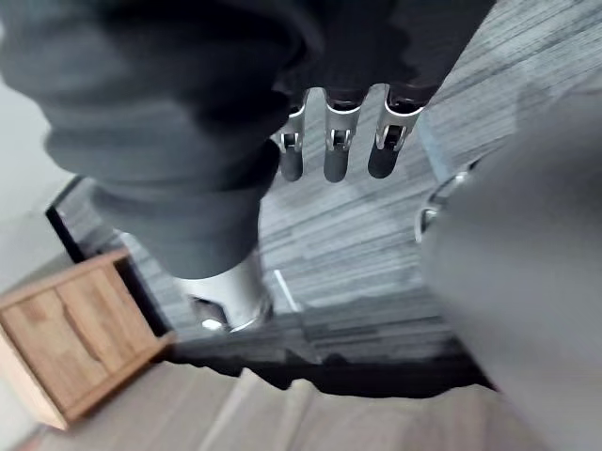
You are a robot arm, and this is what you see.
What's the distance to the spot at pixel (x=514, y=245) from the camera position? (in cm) 12.6 centimeters
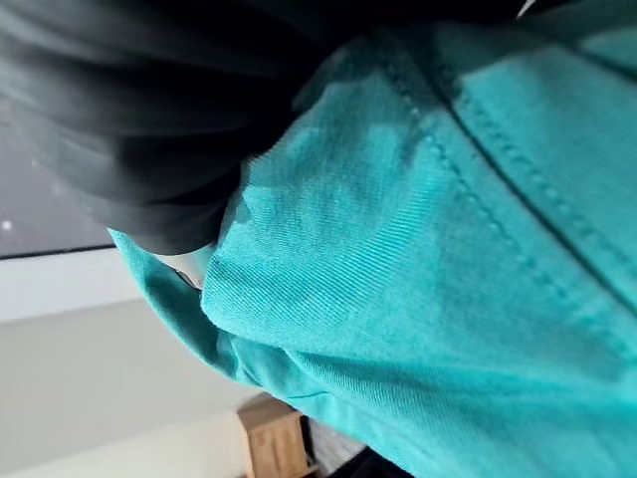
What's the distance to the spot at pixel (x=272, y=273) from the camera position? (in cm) 7.8 centimeters
